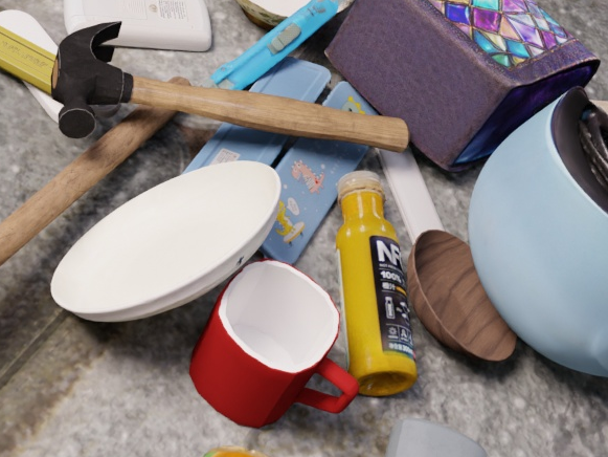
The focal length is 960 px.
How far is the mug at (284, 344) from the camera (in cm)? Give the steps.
Edges: (190, 377), (355, 378)
True size parallel to the image plane: about 11.8 cm
Size in pixels = sqrt((355 - 190)^2 + (378 - 377)^2) = 165 px
Depth = focal length * true size / size in pixels = 960 * 11.8 / 165 = 68.7 cm
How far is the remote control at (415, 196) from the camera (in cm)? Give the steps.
Edges: (379, 150), (416, 239)
True size parallel to the image plane: about 8.8 cm
Size in pixels = sqrt((416 - 379)^2 + (239 - 150)^2) = 96 px
Depth = focal length * true size / size in pixels = 960 * 8.8 / 96 = 88.0 cm
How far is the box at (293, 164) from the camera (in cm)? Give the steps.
Edges: (374, 111), (260, 249)
True size parallel to the image plane: about 15.6 cm
Size in pixels = sqrt((374 - 260)^2 + (249 - 111)^2) = 179 px
Depth = focal length * true size / size in pixels = 960 * 15.6 / 179 = 83.7 cm
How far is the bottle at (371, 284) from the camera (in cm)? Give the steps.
Edges: (360, 170), (386, 396)
True size parallel to the image plane: about 18.4 cm
Size in pixels = sqrt((386 - 360)^2 + (396 - 170)^2) = 227 px
Depth = focal length * true size / size in pixels = 960 * 18.4 / 227 = 77.8 cm
